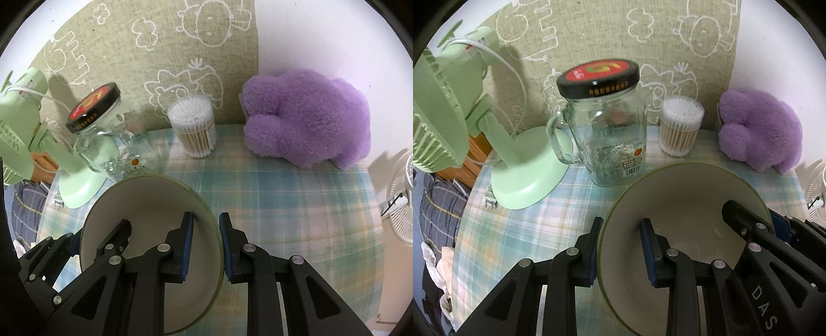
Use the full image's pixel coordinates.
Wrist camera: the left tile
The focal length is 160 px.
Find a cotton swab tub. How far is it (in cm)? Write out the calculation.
Position in the image: (195, 129)
Opposite edges: (172, 129), (215, 123)
Size in the image = √((215 − 172)² + (129 − 123)²) = 43 px
Physical size ≈ 5.2 cm
Distance = focal length × physical size ÷ size in the image = 160 × 5.2 ÷ 43 = 19.3 cm
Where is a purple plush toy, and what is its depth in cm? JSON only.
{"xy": [307, 116], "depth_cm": 14.9}
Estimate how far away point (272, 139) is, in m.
0.178
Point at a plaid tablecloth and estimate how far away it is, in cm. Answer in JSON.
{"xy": [284, 196], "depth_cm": 18.1}
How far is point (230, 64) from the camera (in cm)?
17.6
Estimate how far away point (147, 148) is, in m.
0.189
